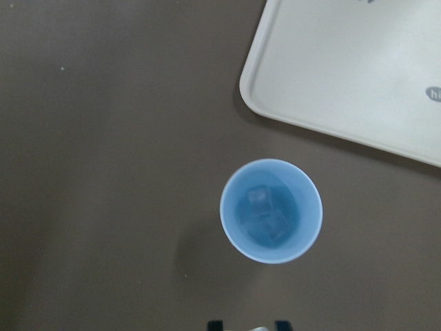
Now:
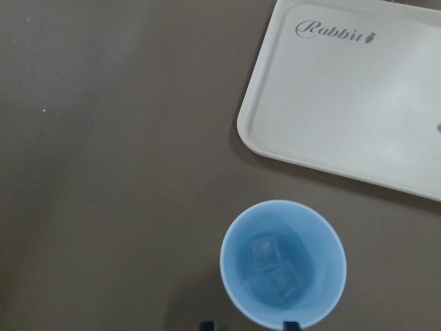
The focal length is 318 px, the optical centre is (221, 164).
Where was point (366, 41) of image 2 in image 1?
[369, 1]
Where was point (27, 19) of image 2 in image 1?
out of view
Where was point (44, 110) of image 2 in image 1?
[62, 68]
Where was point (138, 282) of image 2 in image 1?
[153, 223]
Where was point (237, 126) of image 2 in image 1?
[239, 87]
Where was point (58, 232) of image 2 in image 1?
[83, 180]
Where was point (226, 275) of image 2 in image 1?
[225, 219]
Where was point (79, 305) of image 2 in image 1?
[104, 240]
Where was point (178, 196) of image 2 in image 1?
[186, 151]
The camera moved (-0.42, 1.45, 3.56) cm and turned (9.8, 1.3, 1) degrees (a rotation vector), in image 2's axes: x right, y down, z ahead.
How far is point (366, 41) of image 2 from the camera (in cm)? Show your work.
In image 1: (369, 1)
Lens distortion: small
Corrected for the turn = (369, 1) rotated by (-9.8, -1.3, -1) degrees = (348, 64)
Parallax in y = 64 - 41 = 23 px
Pixels from centre = 64 - 164 = -100 px
Depth = (focal length * move down - pixels from centre * move ahead) / parallax = (318 * 1.45 - (-100) * 3.56) / 23 = (461.1 - (-356)) / 23 = 817.1 / 23 = 35.5 cm
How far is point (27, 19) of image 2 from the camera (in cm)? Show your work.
In image 1: out of view, so can't triangulate
Depth by eye ≈ 39.6 cm
